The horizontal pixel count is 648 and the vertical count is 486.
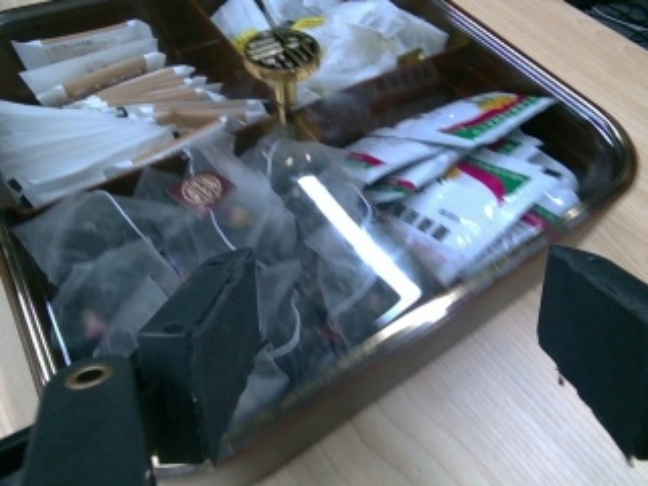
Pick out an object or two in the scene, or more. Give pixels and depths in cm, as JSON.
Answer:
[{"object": "small gold knob", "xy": [280, 49], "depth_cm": 18.7}]

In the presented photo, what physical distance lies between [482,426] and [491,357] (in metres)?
0.032

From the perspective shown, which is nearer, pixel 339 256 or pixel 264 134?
pixel 339 256

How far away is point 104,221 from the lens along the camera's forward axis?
0.574ft

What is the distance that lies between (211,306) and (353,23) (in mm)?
222

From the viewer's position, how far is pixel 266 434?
0.408 feet

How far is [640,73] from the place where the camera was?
1.068 feet

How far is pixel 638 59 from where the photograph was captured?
0.335m

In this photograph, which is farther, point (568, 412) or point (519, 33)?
point (519, 33)

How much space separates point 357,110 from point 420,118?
0.035m

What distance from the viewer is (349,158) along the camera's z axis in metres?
0.191

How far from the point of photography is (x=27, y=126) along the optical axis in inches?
8.14

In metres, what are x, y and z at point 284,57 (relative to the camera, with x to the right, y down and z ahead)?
(-0.016, -0.077, 0.184)

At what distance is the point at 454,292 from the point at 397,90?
5.53 inches

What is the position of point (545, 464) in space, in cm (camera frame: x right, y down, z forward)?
(9.2, 9.3, 17.5)

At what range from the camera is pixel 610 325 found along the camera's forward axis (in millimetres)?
72

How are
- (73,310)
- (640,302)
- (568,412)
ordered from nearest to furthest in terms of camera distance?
1. (640,302)
2. (73,310)
3. (568,412)

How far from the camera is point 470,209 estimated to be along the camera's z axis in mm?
189
